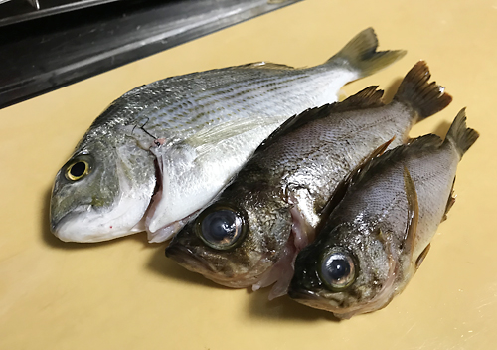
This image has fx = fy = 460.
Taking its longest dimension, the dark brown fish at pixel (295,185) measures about 20.0 centimetres.
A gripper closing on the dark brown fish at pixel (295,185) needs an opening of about 5.9 centimetres.
